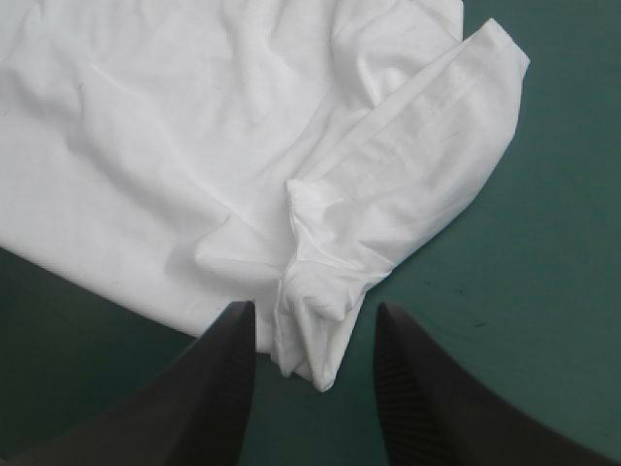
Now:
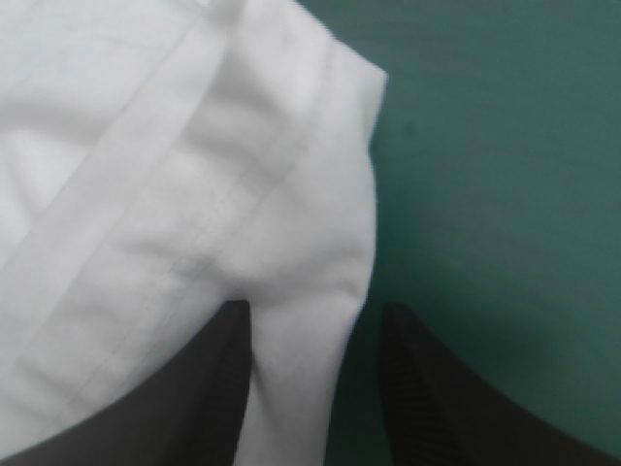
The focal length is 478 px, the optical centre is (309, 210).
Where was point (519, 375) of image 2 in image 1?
[568, 201]
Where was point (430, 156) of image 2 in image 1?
[541, 114]
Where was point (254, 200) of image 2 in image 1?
[479, 101]
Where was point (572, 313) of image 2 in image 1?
[594, 181]
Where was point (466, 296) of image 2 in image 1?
[549, 168]
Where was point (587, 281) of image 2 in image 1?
[601, 170]
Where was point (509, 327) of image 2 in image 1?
[566, 182]
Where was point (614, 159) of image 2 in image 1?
[617, 128]
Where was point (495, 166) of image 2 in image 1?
[568, 122]
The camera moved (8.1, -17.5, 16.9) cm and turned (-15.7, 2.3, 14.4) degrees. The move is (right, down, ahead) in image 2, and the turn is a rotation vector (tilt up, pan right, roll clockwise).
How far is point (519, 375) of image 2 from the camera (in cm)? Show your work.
In image 1: (568, 201)
Lens distortion: small
Corrected for the turn = (568, 201) rotated by (15.7, -2.3, -14.4) degrees = (531, 3)
Disparity in y = 3 − 375 = -372 px
Pixels from centre = 3 − 210 = -207 px
Depth = (focal length × move down − pixels from centre × move ahead) ÷ disparity = (478 × (-17.5) − (-207) × 16.9) ÷ (-372) = (-8365 − (-3498.3)) ÷ (-372) = -4866.7 ÷ (-372) = 13.1 cm
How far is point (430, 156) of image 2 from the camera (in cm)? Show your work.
In image 1: (541, 114)
Lens distortion: small
Corrected for the turn = (541, 114) rotated by (15.7, -2.3, -14.4) degrees = (492, -90)
Disparity in y = -90 − 156 = -246 px
Pixels from centre = -90 − 210 = -300 px
Depth = (focal length × move down − pixels from centre × move ahead) ÷ disparity = (478 × (-17.5) − (-300) × 16.9) ÷ (-246) = (-8365 − (-5070)) ÷ (-246) = -3295 ÷ (-246) = 13.4 cm
